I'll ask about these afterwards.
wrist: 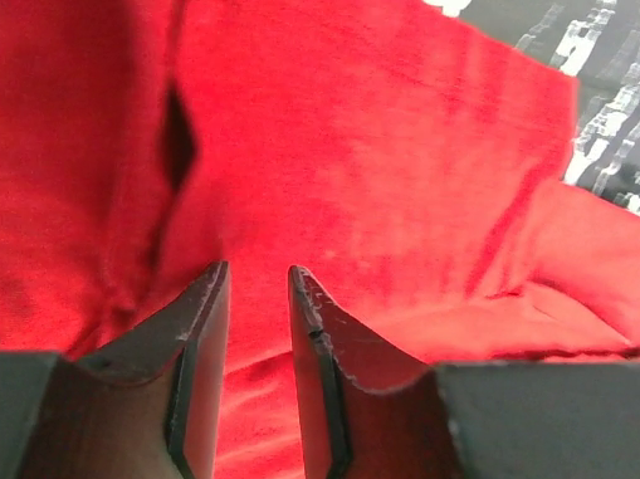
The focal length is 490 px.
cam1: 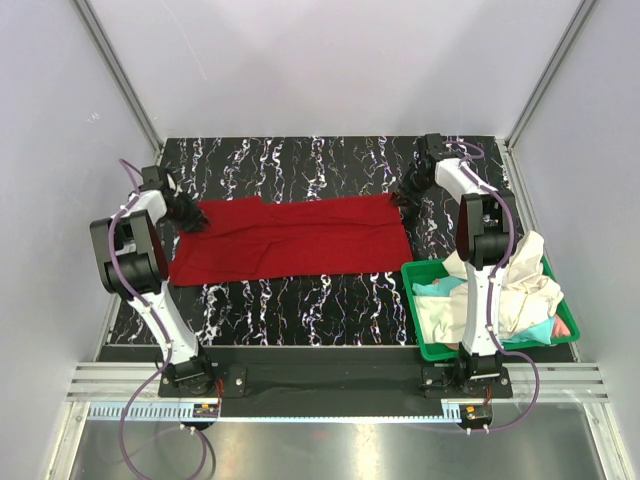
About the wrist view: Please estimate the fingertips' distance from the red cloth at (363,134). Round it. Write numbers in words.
six centimetres
